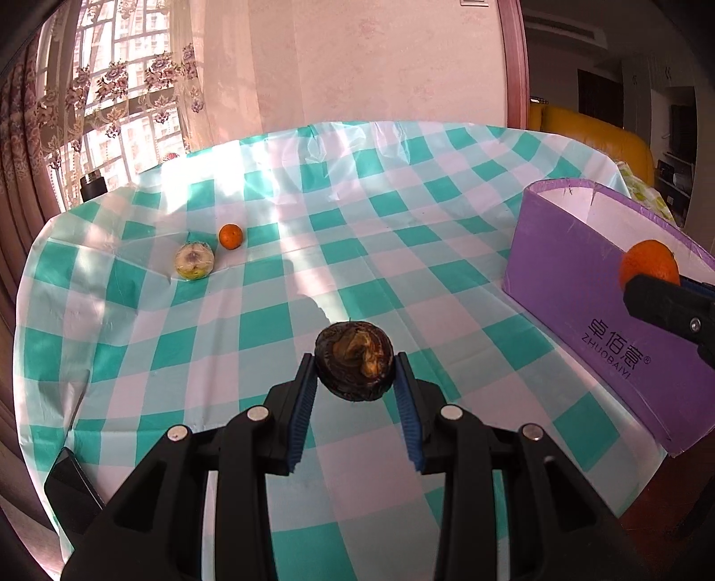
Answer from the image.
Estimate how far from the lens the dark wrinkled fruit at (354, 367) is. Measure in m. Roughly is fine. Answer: That's 0.11 m.
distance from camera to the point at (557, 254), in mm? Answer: 190 mm from the camera.
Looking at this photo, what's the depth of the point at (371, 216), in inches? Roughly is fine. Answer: 18 in or so.
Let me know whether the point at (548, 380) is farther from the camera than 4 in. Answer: yes
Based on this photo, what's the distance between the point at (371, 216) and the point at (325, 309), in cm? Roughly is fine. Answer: They're about 23 cm apart.
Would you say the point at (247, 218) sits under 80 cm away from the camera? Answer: yes
